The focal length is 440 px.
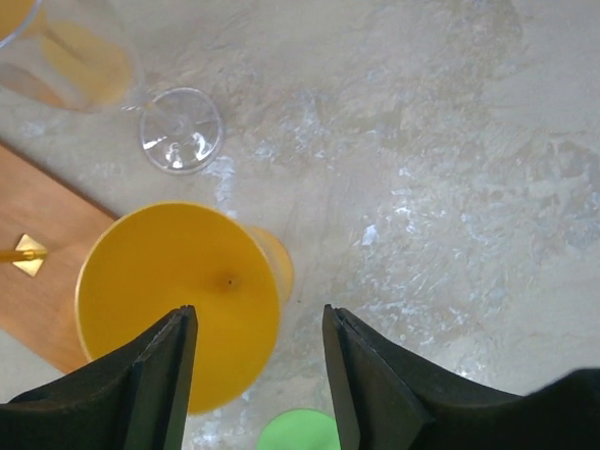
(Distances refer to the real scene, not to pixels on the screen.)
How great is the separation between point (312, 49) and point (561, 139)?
189 millimetres

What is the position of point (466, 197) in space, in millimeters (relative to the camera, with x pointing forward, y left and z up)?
(326, -119, 20)

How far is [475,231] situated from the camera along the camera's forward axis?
32.5 centimetres

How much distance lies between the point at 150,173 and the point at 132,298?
0.567 feet

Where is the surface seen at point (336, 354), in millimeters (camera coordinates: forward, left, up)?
(123, -10, -36)

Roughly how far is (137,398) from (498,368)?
1.003ft

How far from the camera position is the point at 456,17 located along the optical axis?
1.088 ft

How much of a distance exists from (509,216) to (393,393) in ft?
0.932

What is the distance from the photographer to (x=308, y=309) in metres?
0.329

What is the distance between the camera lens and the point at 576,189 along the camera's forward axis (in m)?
0.322

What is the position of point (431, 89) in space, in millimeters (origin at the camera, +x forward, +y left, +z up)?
(331, -95, 99)

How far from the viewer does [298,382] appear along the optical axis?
0.328m

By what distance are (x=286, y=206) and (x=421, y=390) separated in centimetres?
26.3

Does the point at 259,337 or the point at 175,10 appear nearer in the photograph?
the point at 259,337

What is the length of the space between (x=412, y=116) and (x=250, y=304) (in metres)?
0.217

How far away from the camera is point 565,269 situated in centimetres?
32.1

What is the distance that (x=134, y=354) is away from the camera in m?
0.094

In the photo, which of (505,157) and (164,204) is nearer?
(164,204)

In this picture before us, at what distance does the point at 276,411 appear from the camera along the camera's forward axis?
1.075 ft

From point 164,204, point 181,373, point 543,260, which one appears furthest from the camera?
point 543,260

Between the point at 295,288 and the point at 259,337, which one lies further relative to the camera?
the point at 295,288

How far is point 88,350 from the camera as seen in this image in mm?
169

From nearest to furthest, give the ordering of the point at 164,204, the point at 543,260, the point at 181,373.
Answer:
the point at 181,373, the point at 164,204, the point at 543,260
